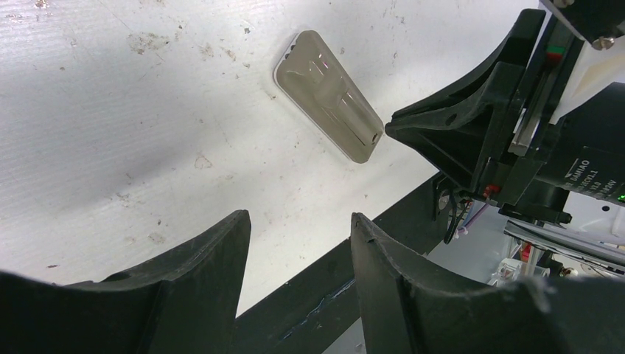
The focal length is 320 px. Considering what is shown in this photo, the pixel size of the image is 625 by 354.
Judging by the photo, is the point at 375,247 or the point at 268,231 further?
the point at 268,231

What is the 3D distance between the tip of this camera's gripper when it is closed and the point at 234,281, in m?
0.044

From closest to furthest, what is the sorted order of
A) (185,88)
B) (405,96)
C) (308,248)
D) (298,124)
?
(185,88)
(298,124)
(308,248)
(405,96)

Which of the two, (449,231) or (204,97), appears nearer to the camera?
(204,97)

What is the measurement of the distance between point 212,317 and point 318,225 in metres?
0.228

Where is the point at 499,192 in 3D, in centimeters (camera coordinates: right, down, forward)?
(11.3, 0.7, 19.0)

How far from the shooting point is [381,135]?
315 millimetres

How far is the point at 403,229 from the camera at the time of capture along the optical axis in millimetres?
433

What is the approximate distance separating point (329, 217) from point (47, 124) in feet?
0.773

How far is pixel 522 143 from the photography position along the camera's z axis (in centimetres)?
13.4

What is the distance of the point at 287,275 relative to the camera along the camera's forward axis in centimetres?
30.9

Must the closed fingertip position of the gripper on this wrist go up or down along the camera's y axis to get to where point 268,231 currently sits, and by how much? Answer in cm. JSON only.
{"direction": "down", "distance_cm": 2.7}

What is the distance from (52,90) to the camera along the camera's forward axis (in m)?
0.159

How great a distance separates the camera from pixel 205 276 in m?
0.087

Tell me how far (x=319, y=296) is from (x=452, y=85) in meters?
0.253

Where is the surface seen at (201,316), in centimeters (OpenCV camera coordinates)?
(-2.9, 3.6, 8.5)

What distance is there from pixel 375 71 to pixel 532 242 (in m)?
0.694

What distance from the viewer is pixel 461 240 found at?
1.947 ft

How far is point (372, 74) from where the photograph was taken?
12.27 inches

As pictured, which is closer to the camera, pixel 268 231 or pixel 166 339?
pixel 166 339

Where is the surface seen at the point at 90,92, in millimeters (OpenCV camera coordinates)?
(-118, -47, 169)

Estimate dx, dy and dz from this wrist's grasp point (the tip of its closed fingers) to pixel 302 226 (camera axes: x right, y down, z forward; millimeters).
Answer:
(-3, 26, 155)

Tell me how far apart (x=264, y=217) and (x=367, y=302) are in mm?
179

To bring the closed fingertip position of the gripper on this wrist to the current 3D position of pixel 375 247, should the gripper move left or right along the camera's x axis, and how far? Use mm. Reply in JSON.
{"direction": "right", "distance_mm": 25}

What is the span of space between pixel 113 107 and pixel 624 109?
0.836 ft

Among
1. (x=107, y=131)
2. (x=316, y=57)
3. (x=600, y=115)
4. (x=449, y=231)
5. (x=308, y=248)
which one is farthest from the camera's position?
(x=449, y=231)

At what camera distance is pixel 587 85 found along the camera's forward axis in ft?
0.386
